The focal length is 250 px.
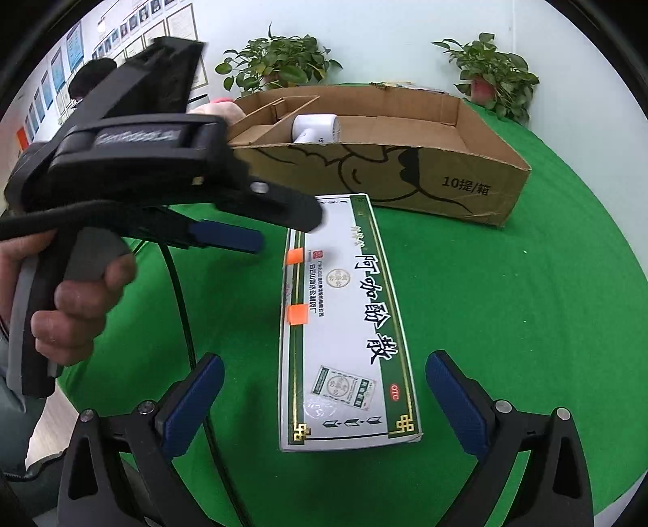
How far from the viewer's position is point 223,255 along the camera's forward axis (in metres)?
0.198

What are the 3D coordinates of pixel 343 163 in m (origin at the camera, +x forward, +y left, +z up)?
(0.178, -0.015, 0.093)

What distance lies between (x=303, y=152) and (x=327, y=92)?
0.327 meters

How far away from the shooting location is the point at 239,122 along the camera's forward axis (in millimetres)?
278

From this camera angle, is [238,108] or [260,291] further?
[238,108]

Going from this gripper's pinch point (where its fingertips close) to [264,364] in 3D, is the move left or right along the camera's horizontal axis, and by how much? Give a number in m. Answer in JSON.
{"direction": "left", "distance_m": 0.036}

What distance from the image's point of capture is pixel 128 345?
0.489 feet

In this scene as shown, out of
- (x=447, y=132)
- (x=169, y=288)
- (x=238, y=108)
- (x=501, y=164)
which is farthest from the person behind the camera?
(x=447, y=132)

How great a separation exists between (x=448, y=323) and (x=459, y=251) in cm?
6.9

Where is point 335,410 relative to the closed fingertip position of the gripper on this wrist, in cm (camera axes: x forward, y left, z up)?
(-2.6, -0.4, -2.0)

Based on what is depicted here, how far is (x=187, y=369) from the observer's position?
13.7 cm

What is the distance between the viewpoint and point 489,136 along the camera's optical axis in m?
0.218

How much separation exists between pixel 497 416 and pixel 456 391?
2.3 cm

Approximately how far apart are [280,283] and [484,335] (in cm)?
14.1

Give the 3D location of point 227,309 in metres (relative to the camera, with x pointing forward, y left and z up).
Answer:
(0.164, 0.066, -0.018)

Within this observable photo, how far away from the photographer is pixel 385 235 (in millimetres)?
195

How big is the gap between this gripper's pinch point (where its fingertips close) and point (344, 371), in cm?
1.8

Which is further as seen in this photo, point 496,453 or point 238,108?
point 238,108

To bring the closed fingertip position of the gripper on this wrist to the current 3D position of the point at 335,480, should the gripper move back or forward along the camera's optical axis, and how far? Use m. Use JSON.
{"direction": "back", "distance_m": 0.033}

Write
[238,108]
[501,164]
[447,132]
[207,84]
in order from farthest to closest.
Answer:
[207,84], [447,132], [238,108], [501,164]

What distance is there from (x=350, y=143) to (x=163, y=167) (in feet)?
0.461

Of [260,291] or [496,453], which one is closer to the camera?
[496,453]

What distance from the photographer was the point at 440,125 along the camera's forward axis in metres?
0.355

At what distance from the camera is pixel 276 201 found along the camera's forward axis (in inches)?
4.09

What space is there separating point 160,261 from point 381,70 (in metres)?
1.102

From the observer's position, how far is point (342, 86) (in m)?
0.362

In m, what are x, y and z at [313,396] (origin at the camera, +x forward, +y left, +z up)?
(0.109, 0.005, -0.052)
